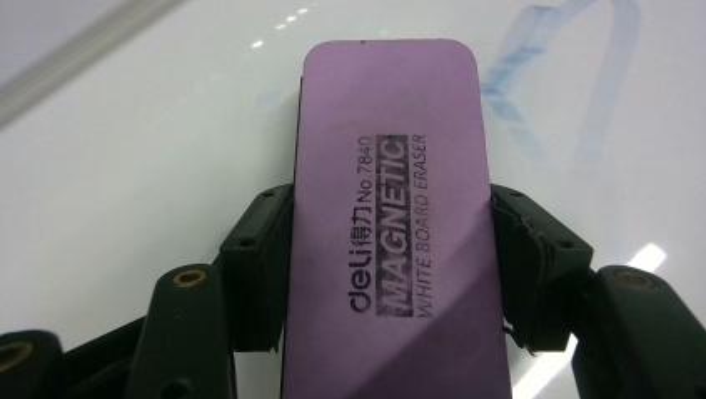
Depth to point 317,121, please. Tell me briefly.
The camera sees point 317,121 at a depth of 3.6 inches.
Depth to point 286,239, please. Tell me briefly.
The camera sees point 286,239 at a depth of 3.2 inches.
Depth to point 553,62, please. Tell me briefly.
The camera sees point 553,62 at a depth of 5.4 inches.
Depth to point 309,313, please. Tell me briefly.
The camera sees point 309,313 at a depth of 3.1 inches.
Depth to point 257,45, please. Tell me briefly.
The camera sees point 257,45 at a depth of 5.7 inches.
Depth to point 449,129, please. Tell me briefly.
The camera sees point 449,129 at a depth of 3.5 inches.
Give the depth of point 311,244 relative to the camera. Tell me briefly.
Looking through the camera, point 311,244 is about 3.3 inches away.
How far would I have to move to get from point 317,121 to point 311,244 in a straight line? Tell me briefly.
Between point 317,121 and point 311,244, the distance is 1.2 inches.
